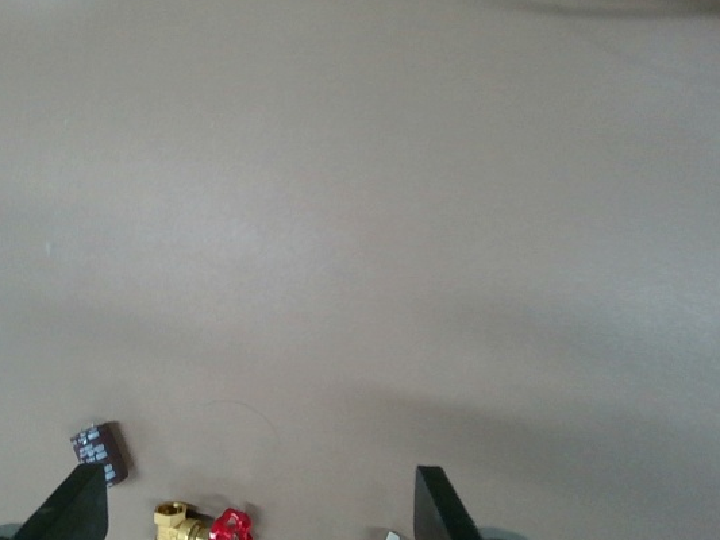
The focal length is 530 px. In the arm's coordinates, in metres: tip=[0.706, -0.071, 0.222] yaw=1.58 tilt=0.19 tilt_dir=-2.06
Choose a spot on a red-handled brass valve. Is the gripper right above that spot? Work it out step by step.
Red-handled brass valve: at (183, 533)
Where the gripper would land: (332, 381)
Gap right in the picture ~ -0.111 m
Gap up in the picture ~ -0.111 m
Picture right, in the arm's axes = (cos(yaw), sin(yaw)) = (cos(1.58), sin(1.58)) = (-0.009, 1.000)
Picture up, in the arm's axes = (-sin(yaw), cos(yaw)) = (-1.000, -0.009)
Move = gap right * picture right + gap up * picture up = -0.111 * (-0.009, 1.000) + (-0.111) * (-1.000, -0.009) = (0.112, -0.110) m
New position = tip + move = (0.706, -0.071) + (0.112, -0.110) = (0.818, -0.181) m
Length of the move = sqrt(0.112**2 + (-0.110)**2) = 0.157 m
Lined up (within 0.02 m)? 0.157 >= 0.02, so no
